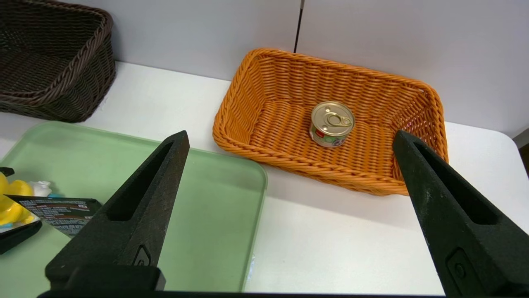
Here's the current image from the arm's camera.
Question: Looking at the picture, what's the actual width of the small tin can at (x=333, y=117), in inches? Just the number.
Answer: 2.4

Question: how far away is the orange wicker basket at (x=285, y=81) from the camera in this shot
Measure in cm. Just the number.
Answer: 45.0

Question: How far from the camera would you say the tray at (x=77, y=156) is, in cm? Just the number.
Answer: 40.3

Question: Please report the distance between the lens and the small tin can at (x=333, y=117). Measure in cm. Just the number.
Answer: 41.3

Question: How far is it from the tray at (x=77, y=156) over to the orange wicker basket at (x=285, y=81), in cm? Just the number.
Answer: 34.5

